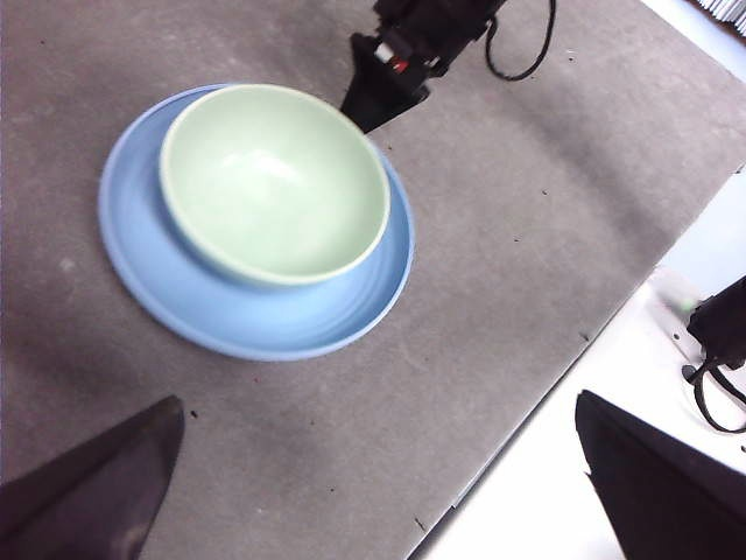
Operator: You're trying to reach the blue plate @ x=164, y=293. Move left or right?
Robot: Left
Operator: You're trying to reach the green bowl @ x=271, y=180. Move left or right?
Robot: Left
Operator: Would moving the gripper 20 centimetres in its pointing direction leave it still before the green bowl @ x=271, y=180?
Robot: Yes
Operator: How far in front of the tool tip does the blue plate @ x=164, y=293 sit along the gripper's pointing direction, ignoring sideways offset?
Robot: 19.7 centimetres
